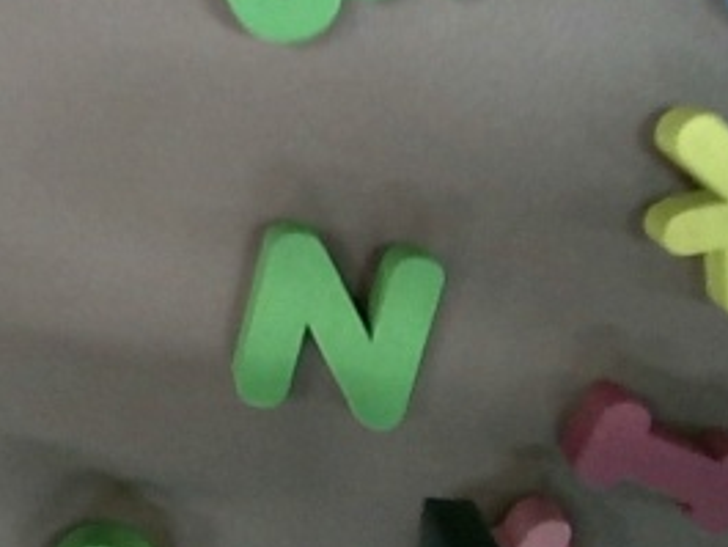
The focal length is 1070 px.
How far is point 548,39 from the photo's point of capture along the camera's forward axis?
179 millimetres

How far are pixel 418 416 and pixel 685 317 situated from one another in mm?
49

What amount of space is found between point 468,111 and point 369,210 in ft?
0.08

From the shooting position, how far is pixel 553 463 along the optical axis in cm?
20.6

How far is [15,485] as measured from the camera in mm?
189

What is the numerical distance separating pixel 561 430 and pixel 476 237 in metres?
0.04

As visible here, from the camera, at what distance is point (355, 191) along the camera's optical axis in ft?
0.60

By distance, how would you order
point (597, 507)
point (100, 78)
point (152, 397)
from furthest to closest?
point (597, 507)
point (152, 397)
point (100, 78)

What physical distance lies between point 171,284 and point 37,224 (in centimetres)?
2.5

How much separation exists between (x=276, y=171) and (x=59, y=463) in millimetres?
66

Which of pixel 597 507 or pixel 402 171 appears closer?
pixel 402 171

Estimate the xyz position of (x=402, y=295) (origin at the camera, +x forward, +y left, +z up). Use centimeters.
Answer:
(18.0, -0.6, -0.3)

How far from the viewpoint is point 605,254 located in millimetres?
193

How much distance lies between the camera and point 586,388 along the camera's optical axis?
0.661 ft

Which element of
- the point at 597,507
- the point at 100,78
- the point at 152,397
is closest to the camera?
the point at 100,78

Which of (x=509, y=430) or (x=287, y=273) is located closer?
(x=287, y=273)

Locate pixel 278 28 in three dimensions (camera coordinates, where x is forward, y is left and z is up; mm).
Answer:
(162, 13, 38)

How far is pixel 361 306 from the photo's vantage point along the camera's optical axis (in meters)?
0.19

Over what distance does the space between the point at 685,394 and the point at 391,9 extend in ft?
0.29

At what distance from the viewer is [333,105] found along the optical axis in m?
0.18

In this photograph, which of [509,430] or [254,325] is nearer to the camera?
[254,325]

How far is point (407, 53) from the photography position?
175mm

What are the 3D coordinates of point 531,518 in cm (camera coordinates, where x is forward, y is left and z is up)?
(20.2, -2.9, -4.3)
